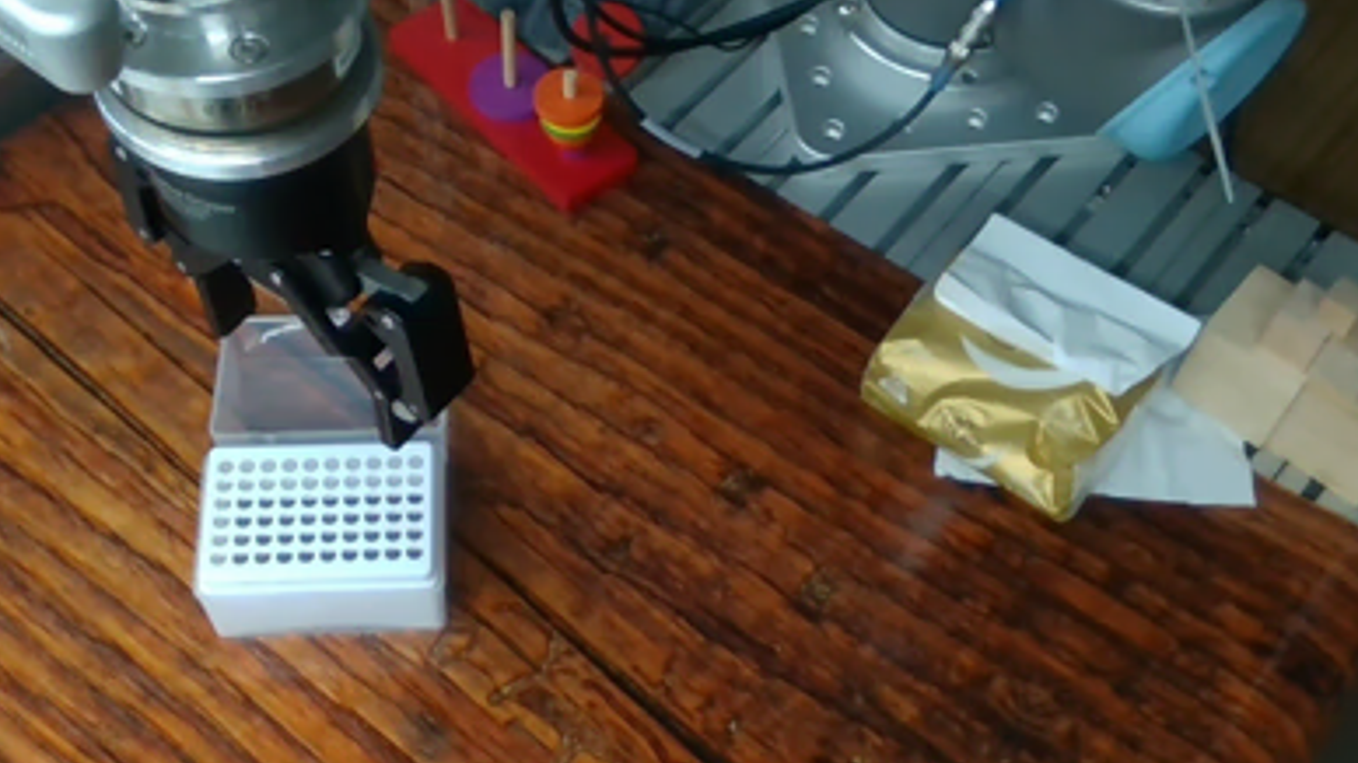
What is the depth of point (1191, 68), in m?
0.85
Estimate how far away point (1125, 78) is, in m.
0.87
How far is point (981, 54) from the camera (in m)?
1.00
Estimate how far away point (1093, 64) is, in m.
0.88
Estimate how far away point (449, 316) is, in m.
0.56
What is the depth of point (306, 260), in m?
0.55
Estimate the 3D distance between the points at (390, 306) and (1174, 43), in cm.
51.1
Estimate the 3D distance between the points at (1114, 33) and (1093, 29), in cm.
1.3
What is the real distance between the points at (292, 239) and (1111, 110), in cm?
54.2
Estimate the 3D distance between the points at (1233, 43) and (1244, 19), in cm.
1.4
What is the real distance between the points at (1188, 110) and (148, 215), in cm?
55.2
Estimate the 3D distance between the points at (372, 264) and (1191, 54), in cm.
51.1
